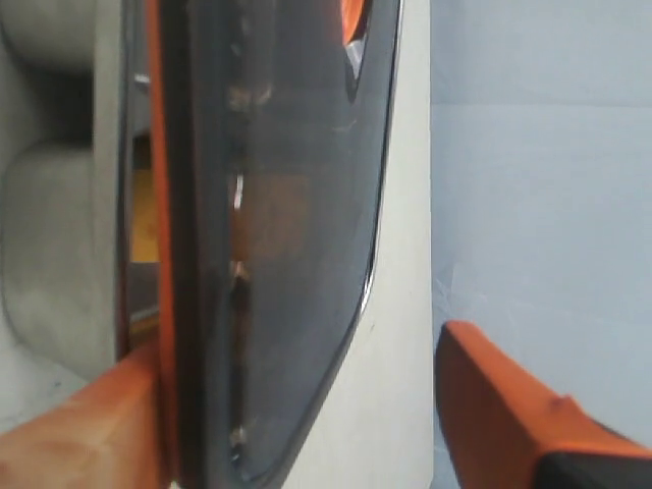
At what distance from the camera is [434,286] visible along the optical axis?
668 mm

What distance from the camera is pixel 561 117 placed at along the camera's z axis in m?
0.508

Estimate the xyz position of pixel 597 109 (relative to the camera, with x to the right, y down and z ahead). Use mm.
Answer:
(264, -110, 490)

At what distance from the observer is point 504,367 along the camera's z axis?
94mm

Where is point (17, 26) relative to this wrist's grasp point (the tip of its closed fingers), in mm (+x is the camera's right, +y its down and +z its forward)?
(-83, -85, 18)

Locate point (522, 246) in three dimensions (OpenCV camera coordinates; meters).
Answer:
(0.230, 0.026, 0.587)

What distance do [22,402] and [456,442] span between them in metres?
0.133

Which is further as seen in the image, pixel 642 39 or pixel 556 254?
pixel 556 254

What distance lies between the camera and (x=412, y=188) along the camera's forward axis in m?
0.491

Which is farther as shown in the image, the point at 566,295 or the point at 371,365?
the point at 566,295

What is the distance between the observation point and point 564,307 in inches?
23.43

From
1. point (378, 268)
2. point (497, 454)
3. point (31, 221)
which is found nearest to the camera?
point (497, 454)

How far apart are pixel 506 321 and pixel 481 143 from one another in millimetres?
236

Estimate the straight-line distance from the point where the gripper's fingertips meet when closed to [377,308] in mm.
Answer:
329

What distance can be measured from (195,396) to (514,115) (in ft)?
1.687

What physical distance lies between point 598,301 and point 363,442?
31.8cm

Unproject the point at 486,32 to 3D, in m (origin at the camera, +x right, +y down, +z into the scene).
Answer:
(0.162, -0.191, 0.505)

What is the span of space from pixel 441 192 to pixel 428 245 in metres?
0.070

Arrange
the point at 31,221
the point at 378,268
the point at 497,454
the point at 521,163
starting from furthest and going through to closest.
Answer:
the point at 521,163 → the point at 378,268 → the point at 31,221 → the point at 497,454

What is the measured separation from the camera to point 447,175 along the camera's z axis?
0.590 m

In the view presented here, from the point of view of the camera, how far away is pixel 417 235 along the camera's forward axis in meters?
0.533

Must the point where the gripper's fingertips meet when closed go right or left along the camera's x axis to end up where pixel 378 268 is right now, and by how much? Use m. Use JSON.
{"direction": "right", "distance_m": 0.047}

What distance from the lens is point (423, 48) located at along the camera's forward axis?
46.8 centimetres

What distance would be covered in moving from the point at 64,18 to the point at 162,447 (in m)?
0.114

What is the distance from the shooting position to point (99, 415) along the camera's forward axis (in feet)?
0.249

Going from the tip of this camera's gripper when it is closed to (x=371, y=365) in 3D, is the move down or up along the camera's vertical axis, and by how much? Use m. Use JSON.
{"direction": "down", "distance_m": 0.095}

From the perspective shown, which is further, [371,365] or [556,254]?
[556,254]
